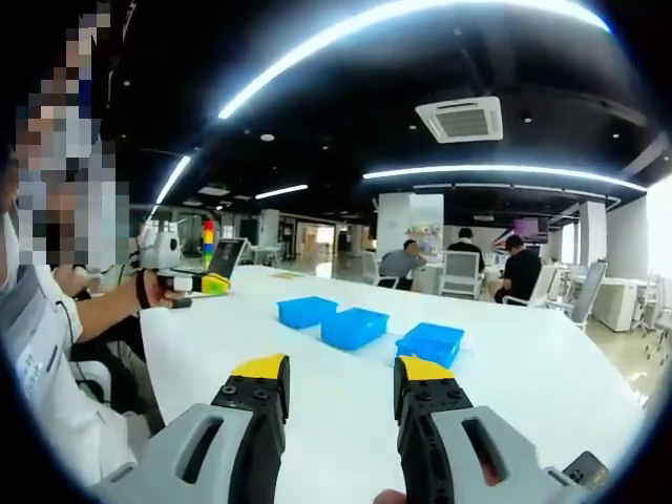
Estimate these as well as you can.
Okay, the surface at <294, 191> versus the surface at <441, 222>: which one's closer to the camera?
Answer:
The surface at <441, 222>.
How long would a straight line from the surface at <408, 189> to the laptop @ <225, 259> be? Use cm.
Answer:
457 centimeters.
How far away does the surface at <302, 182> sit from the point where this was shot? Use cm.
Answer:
477 centimeters.
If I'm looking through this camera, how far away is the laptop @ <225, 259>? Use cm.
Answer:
98 centimeters.
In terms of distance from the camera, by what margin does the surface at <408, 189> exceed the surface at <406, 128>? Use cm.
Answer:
213 centimeters.
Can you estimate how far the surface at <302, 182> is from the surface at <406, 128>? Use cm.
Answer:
279 centimeters.
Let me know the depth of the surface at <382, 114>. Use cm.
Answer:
237 centimeters.
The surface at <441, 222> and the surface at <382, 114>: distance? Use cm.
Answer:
232 centimeters.
